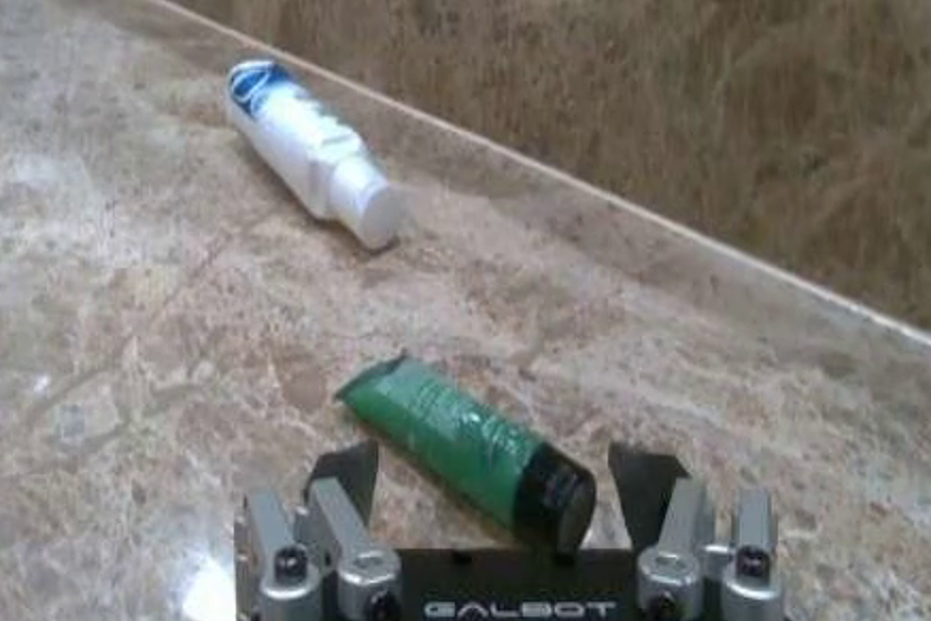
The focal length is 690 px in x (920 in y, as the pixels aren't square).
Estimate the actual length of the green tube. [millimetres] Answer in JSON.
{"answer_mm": 94}

